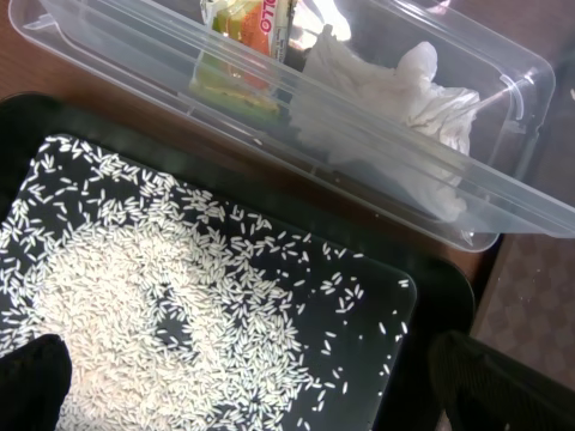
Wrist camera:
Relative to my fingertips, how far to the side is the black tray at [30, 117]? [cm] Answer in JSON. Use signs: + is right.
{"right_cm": -11.7}
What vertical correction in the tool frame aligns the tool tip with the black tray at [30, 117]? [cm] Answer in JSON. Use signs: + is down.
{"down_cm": -2.8}
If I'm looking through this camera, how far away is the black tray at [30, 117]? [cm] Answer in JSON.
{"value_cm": 21.0}
